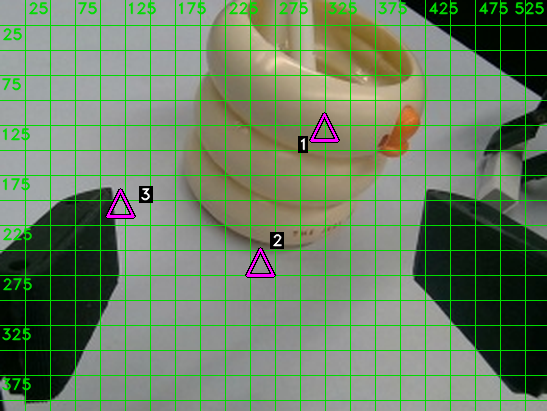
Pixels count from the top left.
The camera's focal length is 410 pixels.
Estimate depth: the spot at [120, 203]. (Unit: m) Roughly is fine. About 0.21 m
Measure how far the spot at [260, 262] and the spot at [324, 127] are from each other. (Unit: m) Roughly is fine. About 0.08 m
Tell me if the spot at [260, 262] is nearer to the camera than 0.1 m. No
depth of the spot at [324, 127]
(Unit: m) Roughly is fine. About 0.16 m
